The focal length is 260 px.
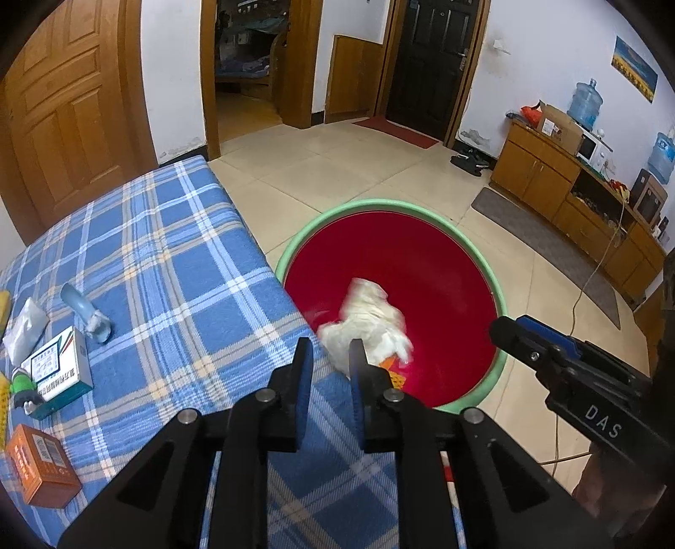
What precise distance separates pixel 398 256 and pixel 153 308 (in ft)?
0.964

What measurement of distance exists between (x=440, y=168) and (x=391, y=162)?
40.8 centimetres

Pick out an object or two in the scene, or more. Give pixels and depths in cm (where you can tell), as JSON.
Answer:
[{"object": "blue plaid tablecloth", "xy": [169, 254], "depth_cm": 19.6}, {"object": "orange box", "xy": [42, 473]}, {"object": "teal-and-white box", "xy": [59, 372]}, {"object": "white packet", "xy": [25, 330]}, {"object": "crumpled whitish paper wad", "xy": [367, 317]}, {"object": "pale blue tube", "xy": [85, 313]}]

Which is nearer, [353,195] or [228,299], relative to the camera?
[228,299]

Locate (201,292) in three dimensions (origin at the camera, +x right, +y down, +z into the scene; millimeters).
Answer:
(-100, 10, 177)

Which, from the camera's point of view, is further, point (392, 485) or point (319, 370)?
point (319, 370)

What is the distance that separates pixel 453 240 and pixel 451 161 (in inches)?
79.03

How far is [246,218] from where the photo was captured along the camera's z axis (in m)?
1.108

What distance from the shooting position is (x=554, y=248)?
1.264 m

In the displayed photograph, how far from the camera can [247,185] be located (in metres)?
1.292

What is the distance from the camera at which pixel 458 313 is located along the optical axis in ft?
1.017

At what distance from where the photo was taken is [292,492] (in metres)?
0.103

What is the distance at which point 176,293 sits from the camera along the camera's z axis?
0.173 meters

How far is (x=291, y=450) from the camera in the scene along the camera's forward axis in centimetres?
6.5

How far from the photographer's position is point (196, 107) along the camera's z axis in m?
1.129

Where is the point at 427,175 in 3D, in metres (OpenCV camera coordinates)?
(0.629, -0.706, 1.586)

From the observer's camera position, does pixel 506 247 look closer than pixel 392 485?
No

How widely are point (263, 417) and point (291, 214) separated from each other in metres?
1.144
